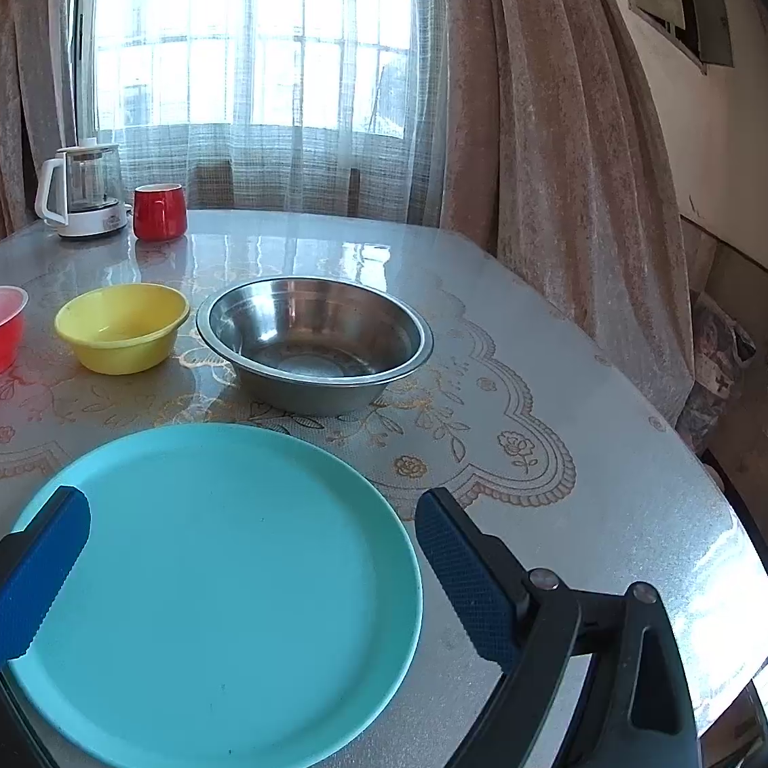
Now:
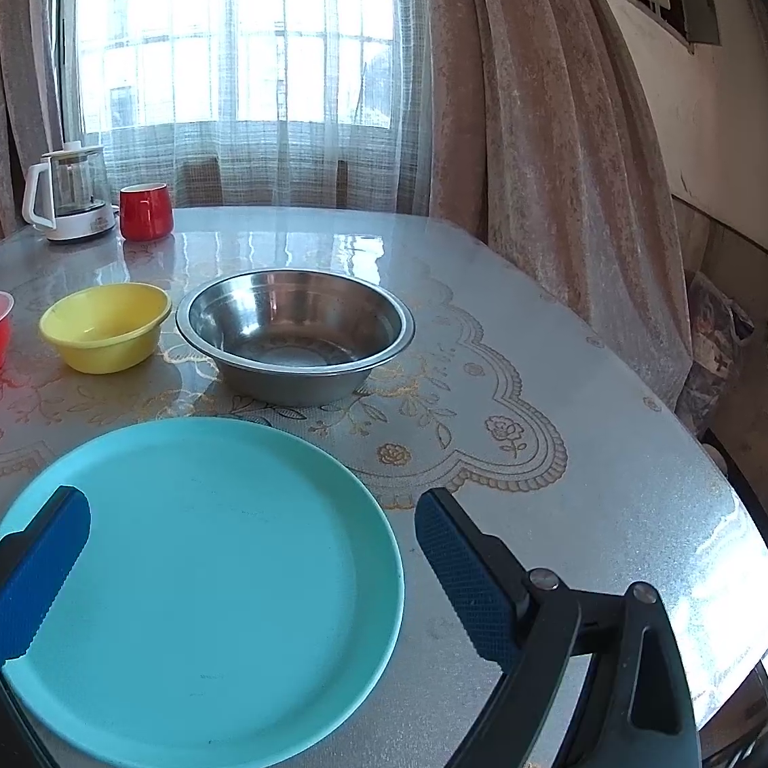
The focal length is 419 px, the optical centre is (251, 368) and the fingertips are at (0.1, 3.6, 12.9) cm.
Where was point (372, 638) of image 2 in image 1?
[390, 650]
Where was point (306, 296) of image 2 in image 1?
[326, 305]
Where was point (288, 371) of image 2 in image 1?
[308, 380]
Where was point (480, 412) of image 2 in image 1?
[492, 426]
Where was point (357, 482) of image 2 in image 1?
[377, 494]
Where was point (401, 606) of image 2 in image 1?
[420, 618]
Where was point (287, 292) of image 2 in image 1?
[306, 300]
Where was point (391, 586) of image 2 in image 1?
[410, 598]
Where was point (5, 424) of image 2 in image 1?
[17, 422]
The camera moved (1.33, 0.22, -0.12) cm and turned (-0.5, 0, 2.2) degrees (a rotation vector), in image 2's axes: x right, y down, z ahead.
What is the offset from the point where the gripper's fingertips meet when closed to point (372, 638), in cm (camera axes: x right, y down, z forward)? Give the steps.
Match in image 1: (390, 650)
Lens distortion: too large to triangulate
Depth ≈ 14.8 cm
Right of the camera ≈ 5.2 cm
Down from the camera ≈ 11.7 cm
Offset = (right, down, depth) − fingertips = (5.2, 11.7, 14.8) − (0.1, 3.6, 12.9) = (5.1, 8.1, 1.9) cm
Would closing now pinch that exact spot? no
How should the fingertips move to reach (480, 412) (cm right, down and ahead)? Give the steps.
Match in image 1: (492, 426)
Lens distortion: too large to triangulate
Depth ≈ 28.5 cm
Right of the camera ≈ 17.5 cm
Down from the camera ≈ 3.3 cm
Offset = (right, down, depth) − fingertips = (17.5, 3.3, 28.5) − (0.1, 3.6, 12.9) = (17.4, -0.3, 15.6) cm
Would closing now pinch that exact spot? no
